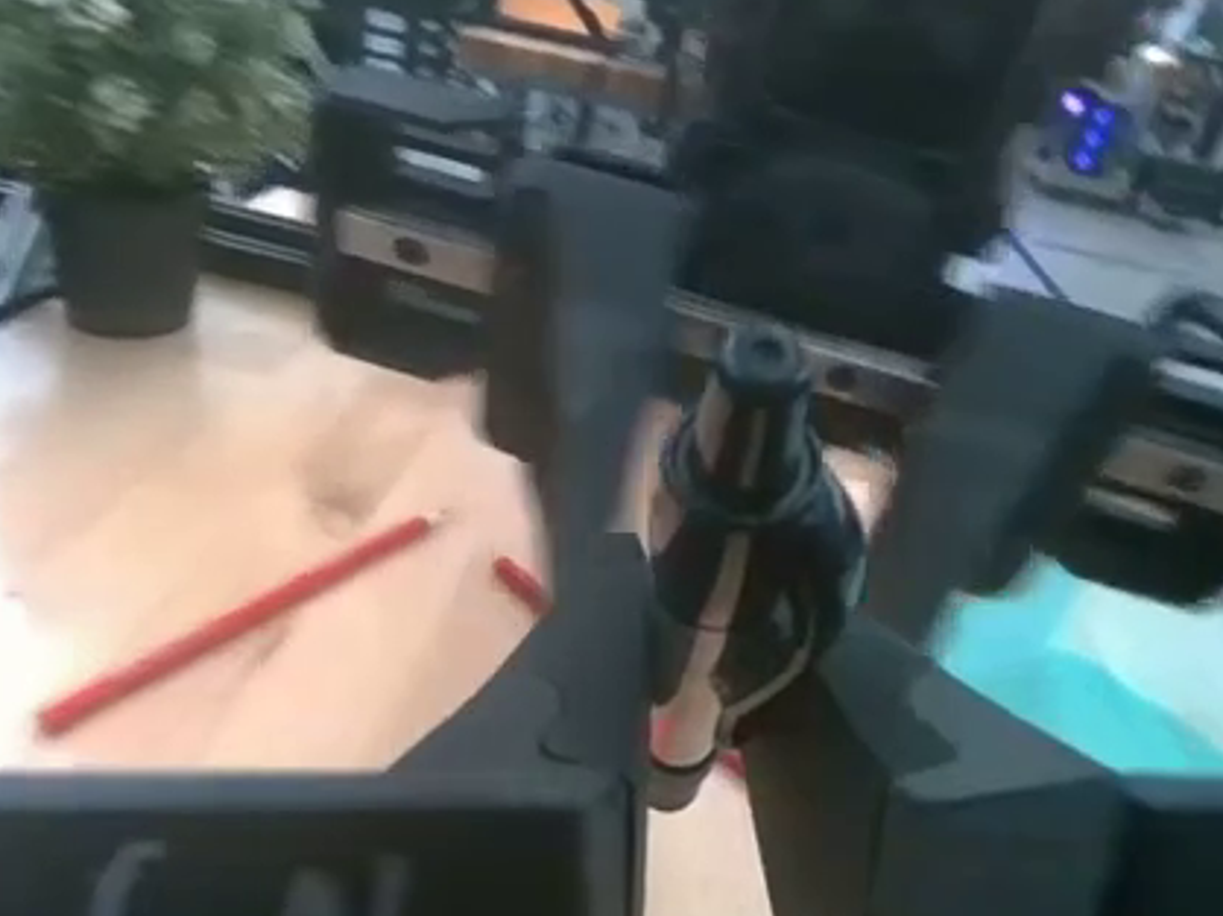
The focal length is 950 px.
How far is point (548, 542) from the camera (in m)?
0.123
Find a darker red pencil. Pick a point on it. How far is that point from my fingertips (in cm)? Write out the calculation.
Where the fingertips would meet: pixel (680, 610), depth ≈ 10.9 cm
Darker red pencil: pixel (337, 569), depth ≈ 36.9 cm
Ahead = object depth - fingertip depth = 36.9 - 10.9 = 26.0 cm
Right of the fingertips ≈ -10.7 cm
Down from the fingertips ≈ 2.8 cm
Total distance = √(ahead² + right² + down²) = √(26.0² + (-10.7)² + 2.8²) = 28.3 cm
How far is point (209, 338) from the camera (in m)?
0.525
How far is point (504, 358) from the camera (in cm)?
17.2
